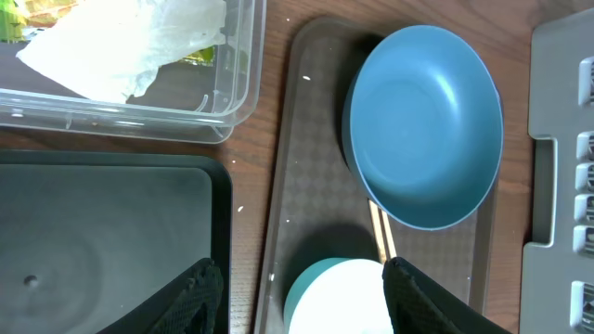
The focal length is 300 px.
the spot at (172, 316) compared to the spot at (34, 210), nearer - the spot at (172, 316)
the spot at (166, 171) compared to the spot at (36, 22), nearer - the spot at (36, 22)
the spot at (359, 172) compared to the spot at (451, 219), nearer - the spot at (359, 172)
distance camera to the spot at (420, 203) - 33.2 cm
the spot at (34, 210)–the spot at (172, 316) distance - 21.8 cm
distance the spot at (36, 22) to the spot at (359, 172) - 25.1 cm
